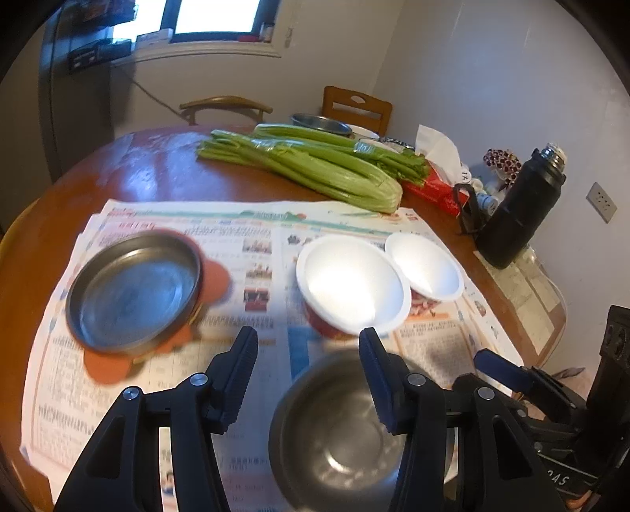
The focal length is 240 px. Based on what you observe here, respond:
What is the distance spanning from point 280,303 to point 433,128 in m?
1.148

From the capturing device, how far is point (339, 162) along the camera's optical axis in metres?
0.389

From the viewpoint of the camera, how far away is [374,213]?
0.399 meters

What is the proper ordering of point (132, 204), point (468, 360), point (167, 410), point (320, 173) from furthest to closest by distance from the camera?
point (320, 173)
point (132, 204)
point (468, 360)
point (167, 410)

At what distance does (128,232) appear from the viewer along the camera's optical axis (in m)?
0.249

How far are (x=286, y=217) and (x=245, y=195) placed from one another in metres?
0.083

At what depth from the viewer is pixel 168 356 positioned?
0.173 metres

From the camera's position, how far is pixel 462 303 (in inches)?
12.00

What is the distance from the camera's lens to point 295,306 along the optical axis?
24.0cm

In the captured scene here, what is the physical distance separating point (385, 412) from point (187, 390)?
0.228 ft

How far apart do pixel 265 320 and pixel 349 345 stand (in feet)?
0.273

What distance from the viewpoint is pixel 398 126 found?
1.107 meters

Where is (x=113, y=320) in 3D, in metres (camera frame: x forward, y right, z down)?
(0.157, -0.172, 0.044)

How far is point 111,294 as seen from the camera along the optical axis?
0.173 metres

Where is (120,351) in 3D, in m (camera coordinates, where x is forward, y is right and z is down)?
(0.128, -0.137, 0.059)

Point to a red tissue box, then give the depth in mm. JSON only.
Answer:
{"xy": [433, 189], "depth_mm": 473}

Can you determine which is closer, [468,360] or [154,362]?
[154,362]

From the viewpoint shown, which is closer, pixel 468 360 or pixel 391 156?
pixel 468 360
